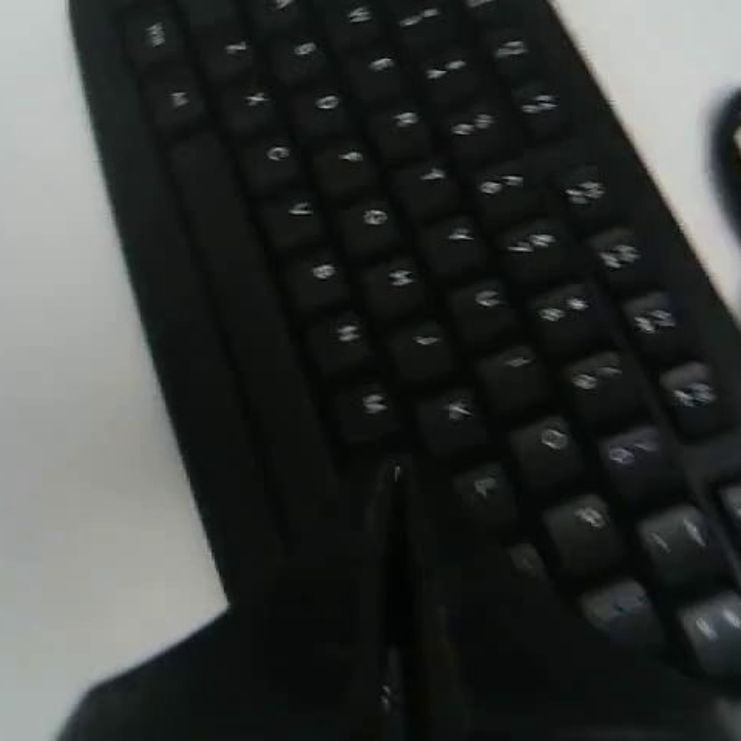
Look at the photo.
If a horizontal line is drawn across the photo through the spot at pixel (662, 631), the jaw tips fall above it.
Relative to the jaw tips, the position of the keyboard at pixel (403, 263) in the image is higher.
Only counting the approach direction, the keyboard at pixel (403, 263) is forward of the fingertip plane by 95mm.
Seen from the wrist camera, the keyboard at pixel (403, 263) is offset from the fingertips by 4mm right.
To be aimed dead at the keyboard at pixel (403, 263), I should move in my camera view up.
